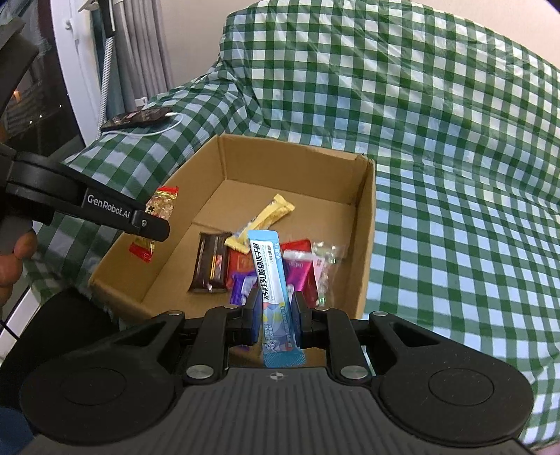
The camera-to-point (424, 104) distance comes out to 53 centimeters.
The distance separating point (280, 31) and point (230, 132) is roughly 32 centimeters.
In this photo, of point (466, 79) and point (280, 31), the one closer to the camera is point (466, 79).
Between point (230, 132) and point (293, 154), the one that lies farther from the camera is point (230, 132).
